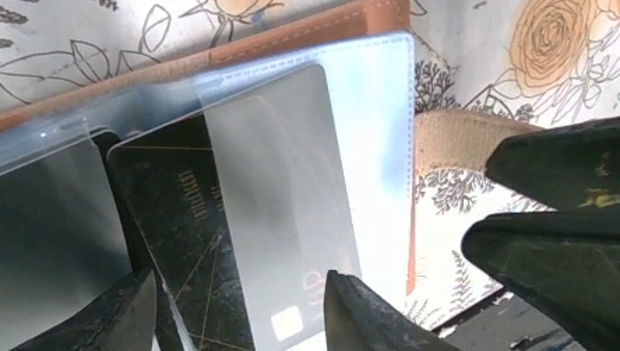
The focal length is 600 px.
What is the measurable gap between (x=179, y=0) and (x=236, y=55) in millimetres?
19

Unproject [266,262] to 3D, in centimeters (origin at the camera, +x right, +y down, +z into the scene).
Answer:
(-1.2, 2.3, 16.2)

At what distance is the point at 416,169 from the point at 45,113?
0.381 ft

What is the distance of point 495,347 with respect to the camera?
280 mm

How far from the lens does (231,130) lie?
0.139 meters

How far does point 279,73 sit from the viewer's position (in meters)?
0.141

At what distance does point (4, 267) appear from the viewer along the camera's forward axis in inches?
4.78

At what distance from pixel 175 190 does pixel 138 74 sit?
2.7cm

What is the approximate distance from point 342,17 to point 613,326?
0.098 meters

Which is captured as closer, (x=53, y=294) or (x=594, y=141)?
(x=53, y=294)

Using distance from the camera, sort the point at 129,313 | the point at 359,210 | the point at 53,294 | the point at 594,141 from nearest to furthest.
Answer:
the point at 129,313 < the point at 53,294 < the point at 594,141 < the point at 359,210

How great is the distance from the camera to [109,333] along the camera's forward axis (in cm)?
9.5

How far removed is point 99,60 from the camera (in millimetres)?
128

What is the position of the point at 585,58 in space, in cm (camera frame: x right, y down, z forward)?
(9.7, -4.1, 22.6)

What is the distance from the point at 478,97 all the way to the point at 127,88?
0.118 meters

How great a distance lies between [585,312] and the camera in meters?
0.143

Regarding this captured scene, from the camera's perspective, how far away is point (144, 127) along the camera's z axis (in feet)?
0.425

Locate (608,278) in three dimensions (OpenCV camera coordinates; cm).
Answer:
(6.3, 2.2, 13.3)

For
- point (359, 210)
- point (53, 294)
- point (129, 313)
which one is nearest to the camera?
point (129, 313)

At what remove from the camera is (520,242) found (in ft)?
0.453

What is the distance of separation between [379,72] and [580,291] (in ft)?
0.234

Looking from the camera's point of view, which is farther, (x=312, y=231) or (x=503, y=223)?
(x=312, y=231)
